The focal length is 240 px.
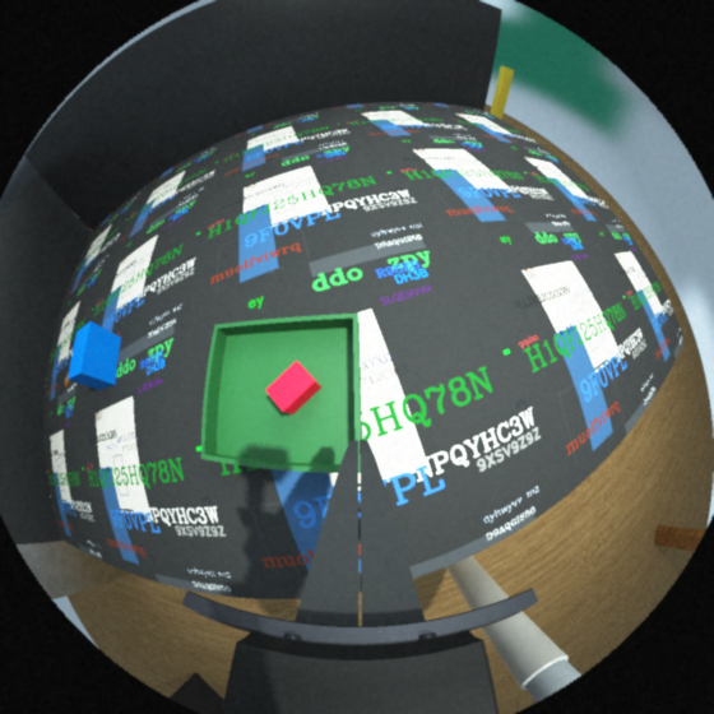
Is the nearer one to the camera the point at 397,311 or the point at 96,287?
the point at 397,311

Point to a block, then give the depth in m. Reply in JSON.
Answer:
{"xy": [293, 389], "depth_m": 0.191}

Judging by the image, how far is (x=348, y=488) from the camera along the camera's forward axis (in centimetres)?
9.2

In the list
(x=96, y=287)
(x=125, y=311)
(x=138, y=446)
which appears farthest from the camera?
(x=96, y=287)

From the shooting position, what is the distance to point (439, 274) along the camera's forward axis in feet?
0.82

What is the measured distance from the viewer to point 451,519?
174 millimetres

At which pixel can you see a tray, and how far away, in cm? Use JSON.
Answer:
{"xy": [255, 415], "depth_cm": 21.2}

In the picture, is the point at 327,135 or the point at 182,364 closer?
the point at 182,364

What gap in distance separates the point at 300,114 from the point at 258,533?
103.5 centimetres

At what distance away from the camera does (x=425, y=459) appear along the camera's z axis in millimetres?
194

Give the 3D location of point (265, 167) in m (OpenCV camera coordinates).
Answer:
(-0.186, -0.385, 0.363)

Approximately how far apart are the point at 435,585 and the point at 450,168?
1294mm

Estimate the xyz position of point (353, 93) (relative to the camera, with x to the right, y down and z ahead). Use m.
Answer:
(-0.011, -0.882, 0.465)

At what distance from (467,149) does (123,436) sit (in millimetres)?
825

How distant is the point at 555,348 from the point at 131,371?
1.818ft

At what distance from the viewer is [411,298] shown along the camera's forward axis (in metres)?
0.24

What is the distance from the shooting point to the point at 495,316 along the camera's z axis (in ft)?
0.76

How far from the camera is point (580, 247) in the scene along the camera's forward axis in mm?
264

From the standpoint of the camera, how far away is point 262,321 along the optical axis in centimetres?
22.0
